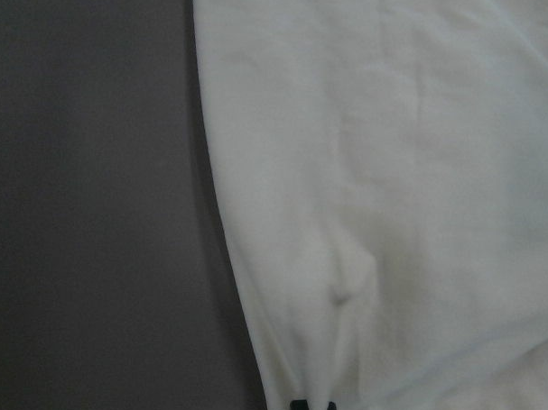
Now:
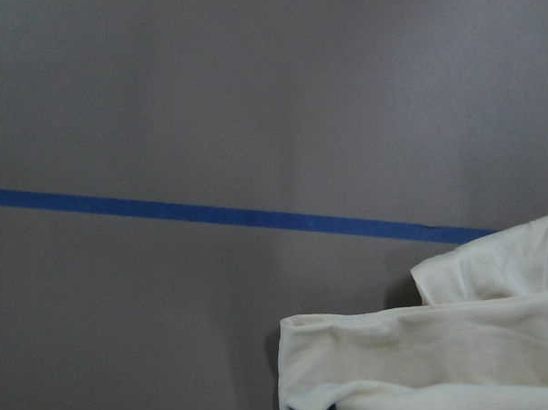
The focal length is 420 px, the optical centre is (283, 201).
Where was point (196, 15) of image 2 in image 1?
out of view
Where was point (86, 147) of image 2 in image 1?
out of view
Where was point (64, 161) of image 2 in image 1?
out of view
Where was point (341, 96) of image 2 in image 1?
out of view
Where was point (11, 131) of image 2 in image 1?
out of view
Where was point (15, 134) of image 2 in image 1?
out of view
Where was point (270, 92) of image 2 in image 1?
out of view
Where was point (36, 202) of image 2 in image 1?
out of view
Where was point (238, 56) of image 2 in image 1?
out of view
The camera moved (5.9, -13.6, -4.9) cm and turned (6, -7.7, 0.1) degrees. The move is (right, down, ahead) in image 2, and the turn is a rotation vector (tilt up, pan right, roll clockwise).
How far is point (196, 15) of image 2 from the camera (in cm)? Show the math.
Same point in image 1: out of view, so can't triangulate
Depth ≈ 28.3 cm
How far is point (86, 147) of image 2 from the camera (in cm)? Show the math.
Same point in image 1: out of view, so can't triangulate
Depth ≈ 26.6 cm
